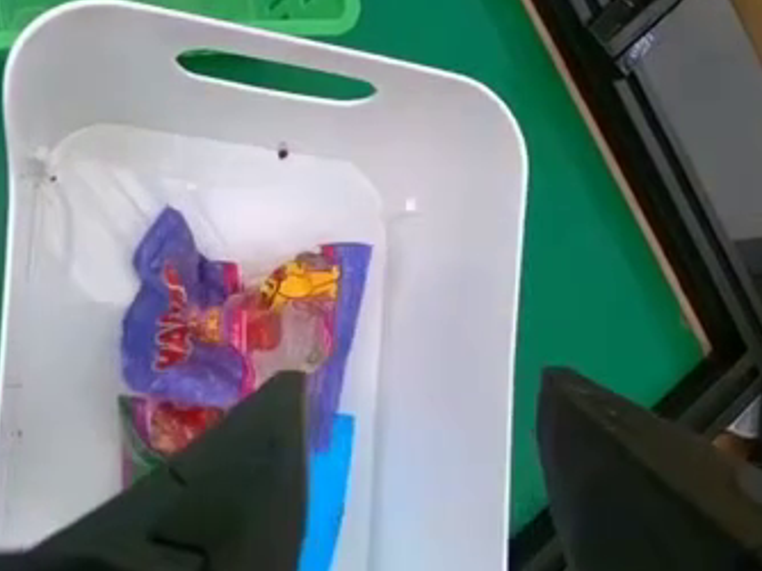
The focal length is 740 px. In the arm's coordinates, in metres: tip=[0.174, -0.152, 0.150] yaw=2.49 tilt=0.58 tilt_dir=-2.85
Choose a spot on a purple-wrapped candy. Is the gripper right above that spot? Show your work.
Purple-wrapped candy: at (242, 327)
Spot straight below the gripper: (220, 389)
Error right in the image: about 0.001 m
Error up in the image: about 0.020 m
Image right, in the arm's axes = (cos(yaw), sin(yaw)) = (cos(2.49), sin(2.49)) = (-0.795, 0.606)
Image up, in the arm's axes = (-sin(yaw), cos(yaw)) = (-0.606, -0.795)
Move = error right * image right + error up * image up = 0.001 * (-0.795, 0.606) + 0.020 * (-0.606, -0.795) = (-0.013, -0.015) m
Target = tip + move = (0.174, -0.152) + (-0.013, -0.015) = (0.161, -0.167) m
Length of the move = sqrt((-0.013)^2 + (-0.015)^2) = 0.01985 m
Lined up (within 0.02 m)? 0.01985 < 0.02, so yes
